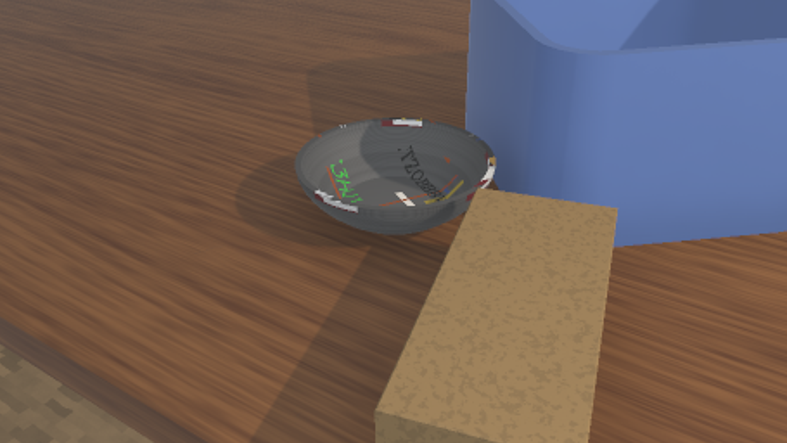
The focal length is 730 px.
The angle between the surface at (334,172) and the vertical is 46°.
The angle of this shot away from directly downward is 58°.
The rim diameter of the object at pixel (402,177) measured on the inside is 11.9cm.
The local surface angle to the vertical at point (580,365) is 90°.
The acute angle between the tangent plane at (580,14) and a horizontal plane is 90°.
